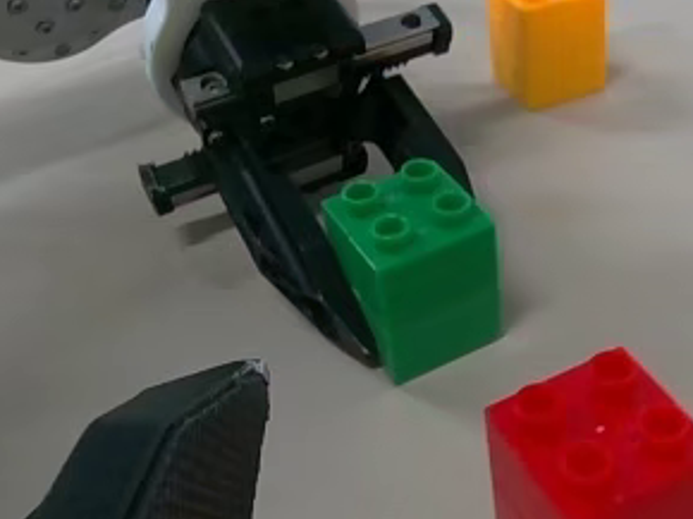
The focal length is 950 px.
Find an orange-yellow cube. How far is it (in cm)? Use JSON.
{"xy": [548, 27], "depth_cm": 30.9}
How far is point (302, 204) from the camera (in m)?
0.244
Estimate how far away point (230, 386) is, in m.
0.091
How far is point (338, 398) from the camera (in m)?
0.228
